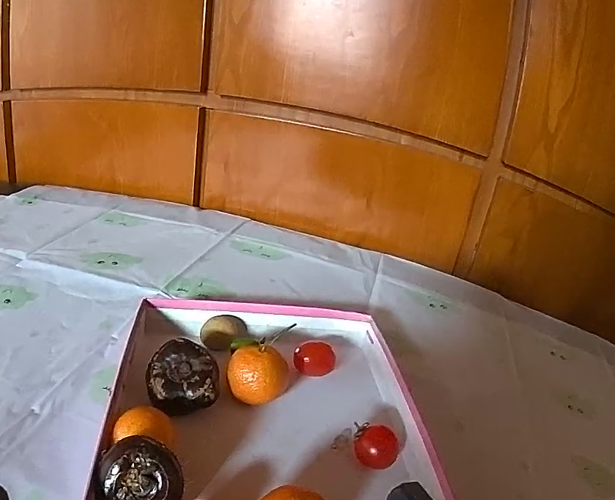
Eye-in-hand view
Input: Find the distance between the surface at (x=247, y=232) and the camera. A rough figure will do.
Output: Looks like 0.57 m.
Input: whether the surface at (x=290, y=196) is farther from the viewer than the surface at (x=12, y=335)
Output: Yes.
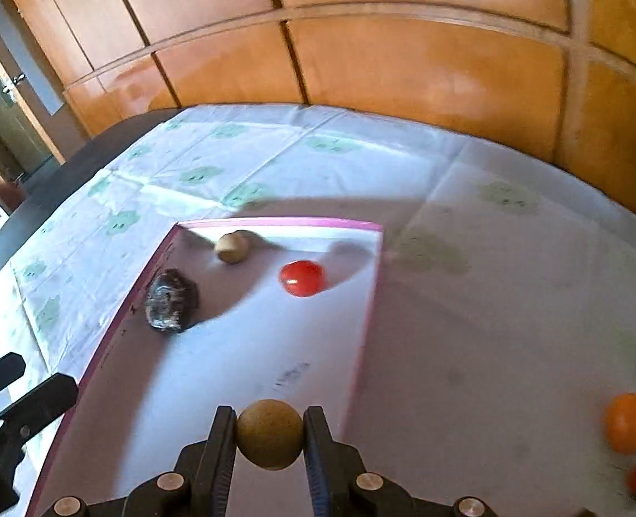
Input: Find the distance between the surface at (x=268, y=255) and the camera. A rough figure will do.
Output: Looks like 0.29 m.
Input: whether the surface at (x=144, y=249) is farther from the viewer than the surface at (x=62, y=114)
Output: No.
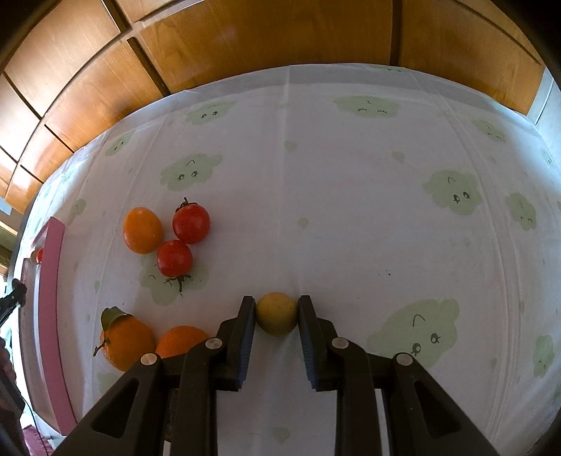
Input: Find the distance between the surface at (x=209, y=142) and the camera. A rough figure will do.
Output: Looks like 0.19 m.
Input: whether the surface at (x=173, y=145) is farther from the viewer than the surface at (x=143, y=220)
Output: Yes.
